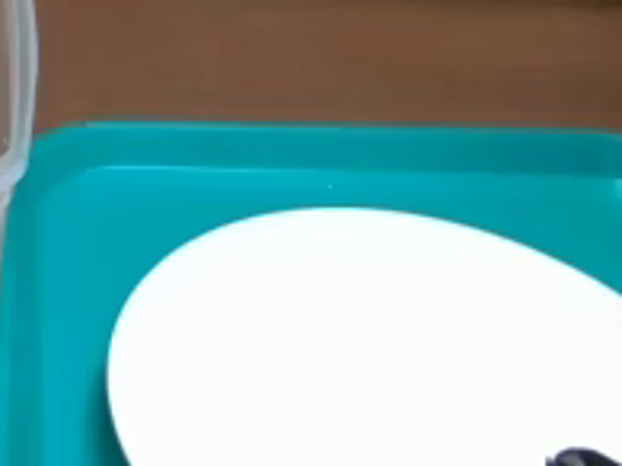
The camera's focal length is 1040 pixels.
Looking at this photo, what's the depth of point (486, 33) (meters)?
0.623 m
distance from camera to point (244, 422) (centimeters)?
32.8 cm
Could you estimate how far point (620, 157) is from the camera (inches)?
19.5 in
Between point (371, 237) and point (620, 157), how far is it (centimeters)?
15.0 cm
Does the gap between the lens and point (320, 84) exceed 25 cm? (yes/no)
yes
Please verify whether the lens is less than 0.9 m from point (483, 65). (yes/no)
yes
